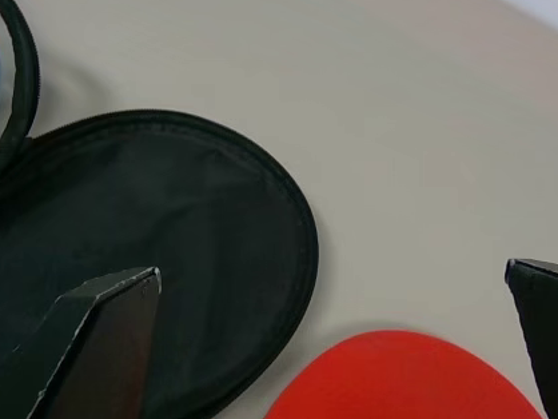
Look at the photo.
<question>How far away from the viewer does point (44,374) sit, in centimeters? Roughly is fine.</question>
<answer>It's about 6 centimeters away.</answer>
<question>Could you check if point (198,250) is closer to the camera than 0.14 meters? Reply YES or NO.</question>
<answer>NO.</answer>
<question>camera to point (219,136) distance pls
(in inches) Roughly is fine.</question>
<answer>Point (219,136) sits about 12 inches away.</answer>
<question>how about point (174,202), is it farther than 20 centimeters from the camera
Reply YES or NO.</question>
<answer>YES.</answer>
